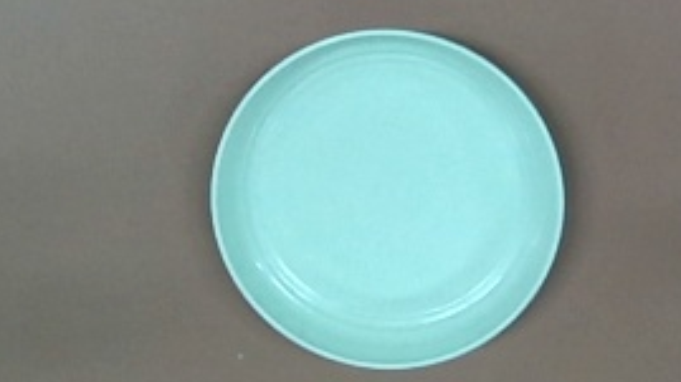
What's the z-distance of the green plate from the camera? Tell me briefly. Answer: About 56.9 centimeters from the camera.
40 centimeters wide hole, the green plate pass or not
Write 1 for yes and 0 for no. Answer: 1
